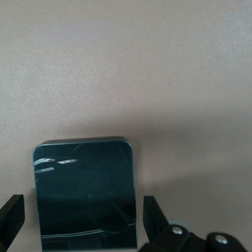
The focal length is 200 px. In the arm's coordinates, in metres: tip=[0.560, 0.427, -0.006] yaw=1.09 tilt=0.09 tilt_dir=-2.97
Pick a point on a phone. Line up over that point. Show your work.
Phone: at (84, 191)
Spot straight below the gripper: (85, 200)
Error right in the image ≈ 0.001 m
Error up in the image ≈ 0.013 m
Image right, in the arm's axes = (cos(yaw), sin(yaw)) = (cos(1.09), sin(1.09)) = (0.462, 0.887)
Image up, in the arm's axes = (-sin(yaw), cos(yaw)) = (-0.887, 0.462)
Move = error right × image right + error up × image up = 0.001 × (0.462, 0.887) + 0.013 × (-0.887, 0.462) = (-0.011, 0.007) m
Goal = tip + move = (0.560, 0.427) + (-0.011, 0.007) = (0.549, 0.434) m
Length of the move = √((-0.011)² + 0.007²) = 0.013 m
Lined up before the move (within 0.02 m)? 0.013 < 0.02, so yes
